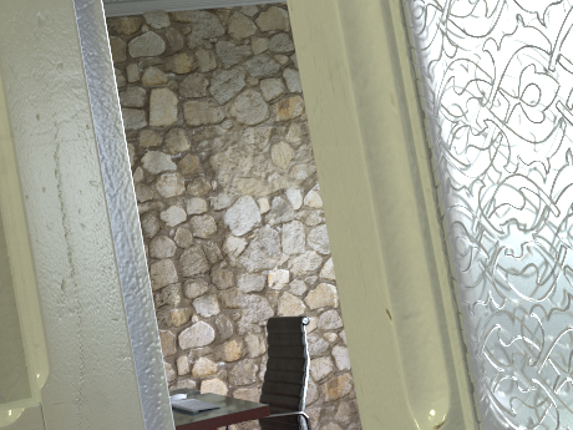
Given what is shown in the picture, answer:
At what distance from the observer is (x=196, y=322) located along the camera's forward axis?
20.5ft

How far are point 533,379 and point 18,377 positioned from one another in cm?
64

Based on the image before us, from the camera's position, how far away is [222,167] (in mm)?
6379

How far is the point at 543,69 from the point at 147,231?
600 cm

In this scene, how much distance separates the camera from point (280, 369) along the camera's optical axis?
467cm

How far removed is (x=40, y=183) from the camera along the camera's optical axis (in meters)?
0.88

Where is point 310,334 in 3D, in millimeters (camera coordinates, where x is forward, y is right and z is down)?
(6465, 144, 701)

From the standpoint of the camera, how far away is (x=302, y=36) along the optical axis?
1.26 feet

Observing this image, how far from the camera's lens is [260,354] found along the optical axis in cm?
635

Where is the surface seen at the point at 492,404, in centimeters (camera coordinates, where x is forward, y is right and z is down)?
(32, 6, 6)

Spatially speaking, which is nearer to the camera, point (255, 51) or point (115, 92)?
point (115, 92)

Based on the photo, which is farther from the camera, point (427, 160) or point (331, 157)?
point (331, 157)

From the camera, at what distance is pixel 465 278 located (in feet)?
1.08

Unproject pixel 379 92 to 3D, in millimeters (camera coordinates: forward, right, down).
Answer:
(351, 30, -39)

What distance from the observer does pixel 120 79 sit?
6239 mm

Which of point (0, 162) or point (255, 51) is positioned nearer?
point (0, 162)

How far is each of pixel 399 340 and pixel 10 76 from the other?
608 mm

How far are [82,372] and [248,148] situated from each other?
559 centimetres

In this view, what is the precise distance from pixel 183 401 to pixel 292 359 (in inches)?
19.5

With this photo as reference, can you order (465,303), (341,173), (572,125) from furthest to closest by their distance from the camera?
(341,173) > (465,303) > (572,125)

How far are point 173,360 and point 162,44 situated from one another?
1800 millimetres

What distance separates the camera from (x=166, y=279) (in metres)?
6.22

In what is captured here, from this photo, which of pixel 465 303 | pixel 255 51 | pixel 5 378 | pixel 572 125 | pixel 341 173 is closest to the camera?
pixel 572 125
